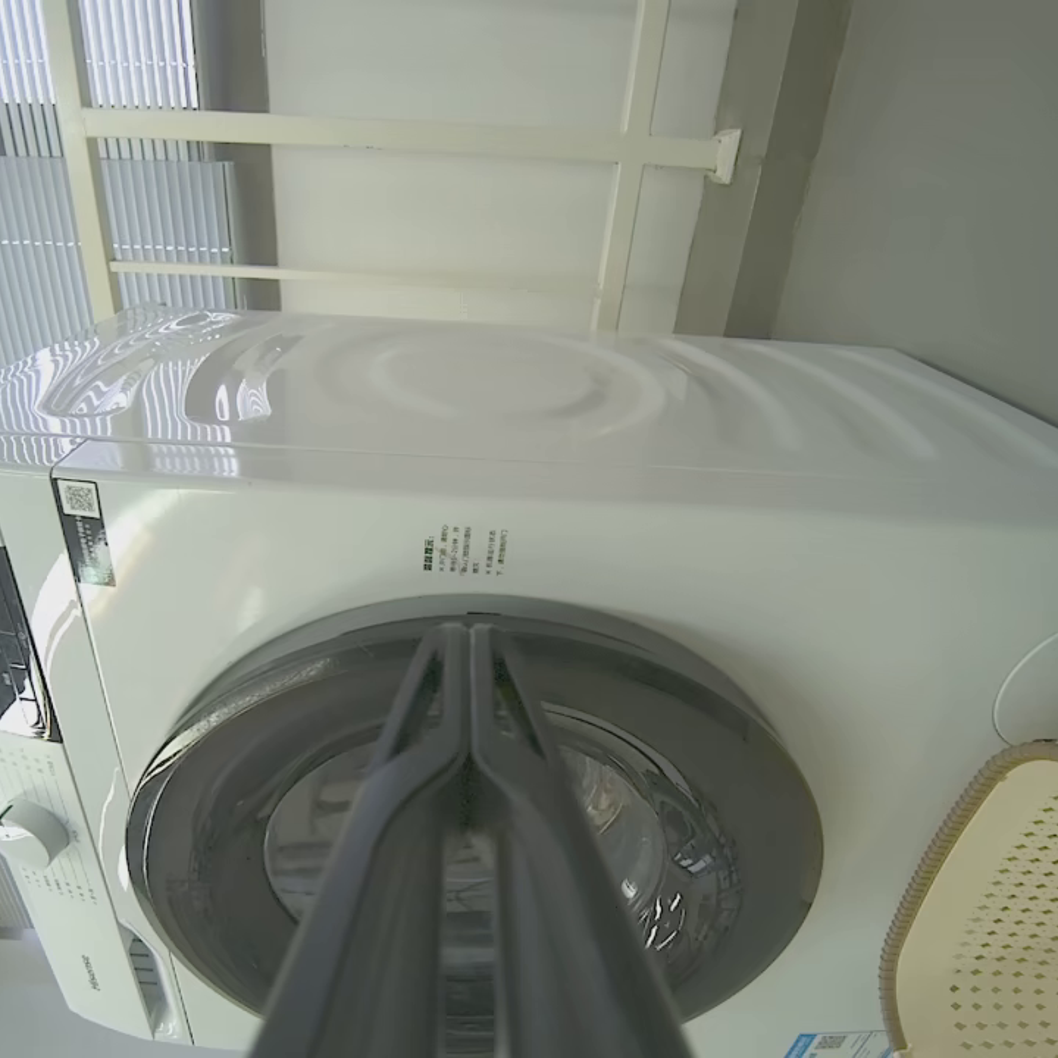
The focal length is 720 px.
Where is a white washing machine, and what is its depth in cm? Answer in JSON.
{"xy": [829, 578], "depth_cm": 39.6}
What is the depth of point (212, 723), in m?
0.40
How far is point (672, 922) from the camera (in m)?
0.47
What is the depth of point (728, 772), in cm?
39.8
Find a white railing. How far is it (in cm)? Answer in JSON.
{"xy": [619, 144], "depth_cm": 98.9}
